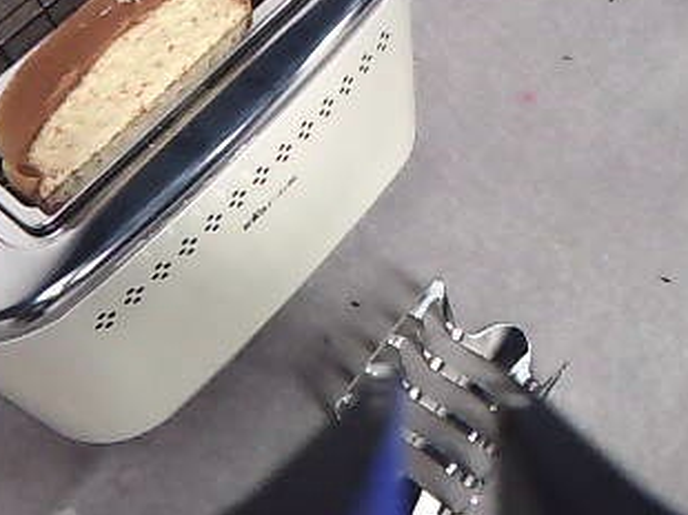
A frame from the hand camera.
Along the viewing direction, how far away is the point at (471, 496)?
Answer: 493 mm.
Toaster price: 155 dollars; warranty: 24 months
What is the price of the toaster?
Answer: 155 dollars
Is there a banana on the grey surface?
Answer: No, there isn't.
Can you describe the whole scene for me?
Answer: A cream toaster with a shiny chrome top and rows of small dark dots stands on a grey surface, with a slice of bread sticking out of its slot. In the foreground, dark, blurry gripper fingers are close to a shiny metal utensil with slots in it. A few small dark specks are scattered on the surface.
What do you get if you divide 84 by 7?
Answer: 84 divided by 7 is 12.
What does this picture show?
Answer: A cream and chrome toaster with a slice of bread in it sits on a grey surface, with a metal utensil near the dark gripper jaws.
